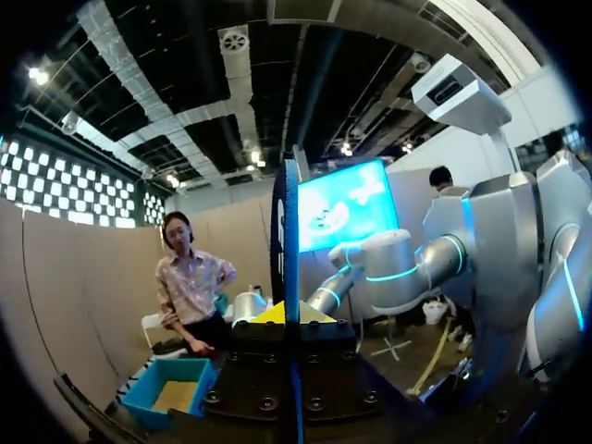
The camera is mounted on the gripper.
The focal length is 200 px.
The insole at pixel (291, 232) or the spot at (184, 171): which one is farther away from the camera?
the spot at (184, 171)
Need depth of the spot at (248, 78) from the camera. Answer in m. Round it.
approximately 3.10 m
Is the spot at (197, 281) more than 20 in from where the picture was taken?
yes
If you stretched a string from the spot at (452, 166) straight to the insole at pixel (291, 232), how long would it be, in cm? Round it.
approximately 289 cm
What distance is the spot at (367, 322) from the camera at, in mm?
approximately 2200 mm
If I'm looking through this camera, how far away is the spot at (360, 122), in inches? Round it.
approximately 203 in
